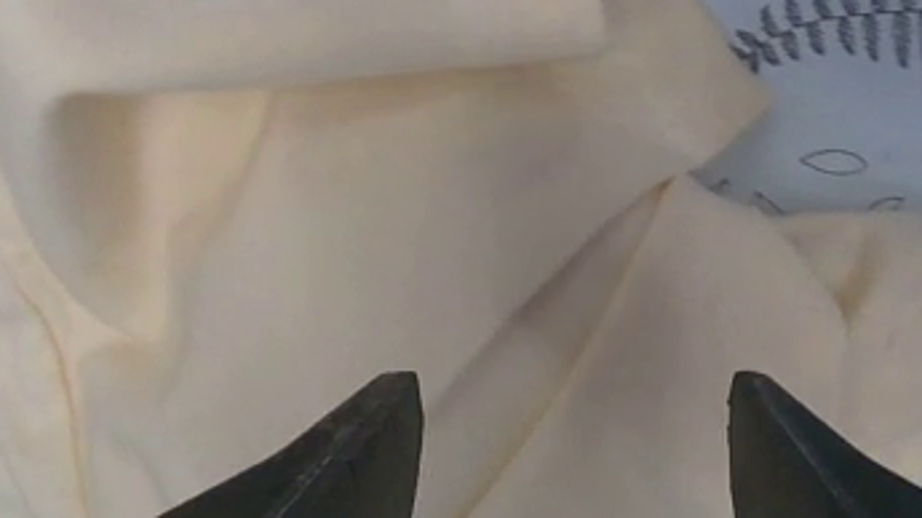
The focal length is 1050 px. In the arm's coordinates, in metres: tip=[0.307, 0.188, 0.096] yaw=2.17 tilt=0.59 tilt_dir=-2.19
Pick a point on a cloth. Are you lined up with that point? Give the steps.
Cloth: at (399, 124)
Where the gripper would land: (633, 287)
Offset right in the image ≈ -0.040 m
Offset up in the image ≈ 0.031 m
Image right, in the arm's axes = (cos(yaw), sin(yaw)) = (cos(2.17), sin(2.17)) = (-0.564, 0.826)
Image up, in the arm's axes = (-sin(yaw), cos(yaw)) = (-0.826, -0.564)
Move = offset right * image right + offset up * image up = -0.040 * (-0.564, 0.826) + 0.031 * (-0.826, -0.564) = (-0.003, -0.051) m
Target = tip + move = (0.307, 0.188) + (-0.003, -0.051) = (0.304, 0.137) m
Length of the move = sqrt((-0.003)^2 + (-0.051)^2) = 0.051 m
Lined up (within 0.02 m)? 0.051 >= 0.02, so no
